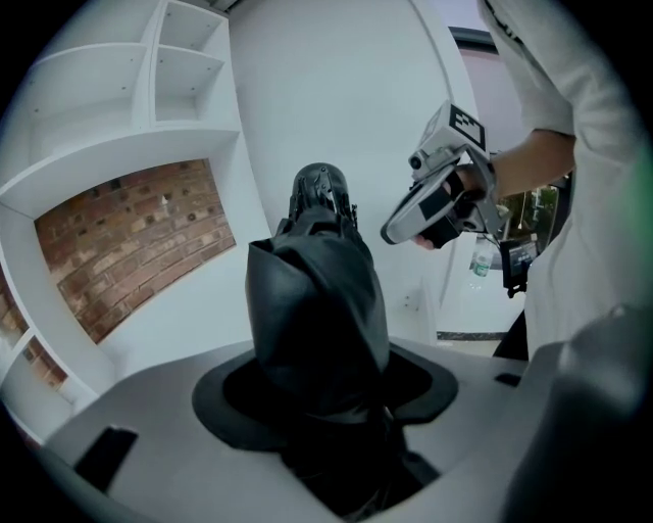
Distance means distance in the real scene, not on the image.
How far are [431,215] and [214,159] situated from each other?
0.781 metres

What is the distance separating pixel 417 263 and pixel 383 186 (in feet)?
1.314

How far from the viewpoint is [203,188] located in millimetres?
577

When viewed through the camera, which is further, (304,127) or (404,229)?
(304,127)

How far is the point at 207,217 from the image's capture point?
61.4cm

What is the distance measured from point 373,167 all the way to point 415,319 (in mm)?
624

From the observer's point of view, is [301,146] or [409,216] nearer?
[409,216]

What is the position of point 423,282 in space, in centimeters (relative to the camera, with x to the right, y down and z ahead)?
(24.2, 5.4, 34.7)

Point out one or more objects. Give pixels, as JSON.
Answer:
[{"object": "brick wall", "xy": [132, 234]}, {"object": "umbrella", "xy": [317, 297]}]

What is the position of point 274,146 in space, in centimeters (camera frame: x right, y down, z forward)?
(-29.3, -64.5, 73.0)

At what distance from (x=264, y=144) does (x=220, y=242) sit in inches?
24.34

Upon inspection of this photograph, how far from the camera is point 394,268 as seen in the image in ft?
2.507

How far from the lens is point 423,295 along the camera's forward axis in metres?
0.323

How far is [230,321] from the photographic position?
35.0cm

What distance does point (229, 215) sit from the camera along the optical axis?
24.45 inches

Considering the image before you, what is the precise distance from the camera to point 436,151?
14.9 centimetres

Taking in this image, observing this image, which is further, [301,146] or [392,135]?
[301,146]

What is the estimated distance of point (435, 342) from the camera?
20.8cm
